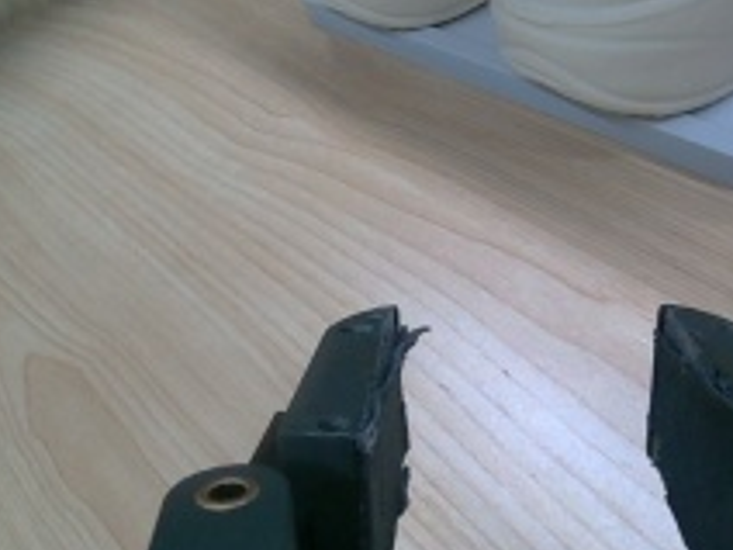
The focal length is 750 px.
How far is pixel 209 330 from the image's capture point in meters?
0.25

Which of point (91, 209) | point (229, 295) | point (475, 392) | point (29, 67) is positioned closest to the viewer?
point (475, 392)

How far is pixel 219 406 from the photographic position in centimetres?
22.9

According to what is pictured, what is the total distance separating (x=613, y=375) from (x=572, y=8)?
9.9cm

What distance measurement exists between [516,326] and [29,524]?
15.2 centimetres

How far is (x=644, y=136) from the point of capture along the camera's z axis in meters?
0.23

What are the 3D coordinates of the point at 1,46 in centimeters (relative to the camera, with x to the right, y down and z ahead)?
(-19.1, -12.0, 43.6)

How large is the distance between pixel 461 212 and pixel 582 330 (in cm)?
6.2

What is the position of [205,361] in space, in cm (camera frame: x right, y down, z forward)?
(-4.9, 2.7, 24.2)

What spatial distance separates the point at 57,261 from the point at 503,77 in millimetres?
179

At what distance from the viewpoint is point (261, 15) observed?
1.203 feet

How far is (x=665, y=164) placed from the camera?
225 mm

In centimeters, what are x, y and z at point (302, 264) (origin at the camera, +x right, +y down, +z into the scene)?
(-2.0, -0.3, 25.4)

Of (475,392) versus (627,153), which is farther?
(627,153)

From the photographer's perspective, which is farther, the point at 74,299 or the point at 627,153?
the point at 74,299

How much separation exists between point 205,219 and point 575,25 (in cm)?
14.9

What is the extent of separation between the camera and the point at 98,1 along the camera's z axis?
43.2 cm

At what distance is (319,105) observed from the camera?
1.004 ft

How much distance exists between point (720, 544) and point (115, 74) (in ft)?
1.18

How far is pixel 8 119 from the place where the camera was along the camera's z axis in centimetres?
38.4

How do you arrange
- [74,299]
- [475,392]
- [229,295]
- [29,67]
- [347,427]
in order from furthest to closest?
[29,67], [74,299], [229,295], [475,392], [347,427]

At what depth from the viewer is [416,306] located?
0.741ft

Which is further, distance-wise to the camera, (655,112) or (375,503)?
(655,112)
